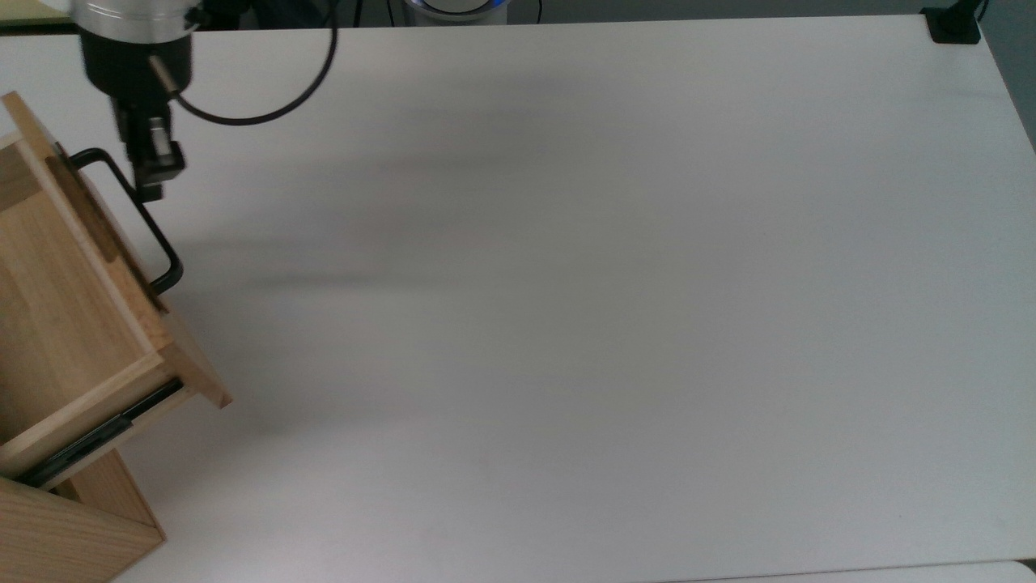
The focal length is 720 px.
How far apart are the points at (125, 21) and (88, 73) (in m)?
0.073
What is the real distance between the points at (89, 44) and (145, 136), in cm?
7.5
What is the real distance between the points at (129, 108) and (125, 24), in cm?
9.8
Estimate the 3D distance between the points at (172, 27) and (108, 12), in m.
0.039
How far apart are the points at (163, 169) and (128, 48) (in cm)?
9.2
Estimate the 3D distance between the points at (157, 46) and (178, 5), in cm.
5.0
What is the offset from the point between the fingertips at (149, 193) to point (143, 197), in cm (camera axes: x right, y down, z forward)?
0.2, 0.5, -1.4
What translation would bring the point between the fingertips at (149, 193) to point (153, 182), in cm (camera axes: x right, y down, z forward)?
1.6, -0.6, -2.4
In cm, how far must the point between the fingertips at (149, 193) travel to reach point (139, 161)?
5.7
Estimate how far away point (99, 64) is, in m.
0.506
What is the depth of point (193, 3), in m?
0.498
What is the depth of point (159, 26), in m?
0.485
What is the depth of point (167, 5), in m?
0.479
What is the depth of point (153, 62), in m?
0.514
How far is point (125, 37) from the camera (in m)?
0.482
